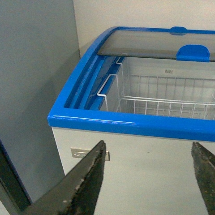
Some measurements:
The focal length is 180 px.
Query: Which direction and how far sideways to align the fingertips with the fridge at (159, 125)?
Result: 3 cm to the right.
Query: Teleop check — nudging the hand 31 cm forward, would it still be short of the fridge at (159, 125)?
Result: No.
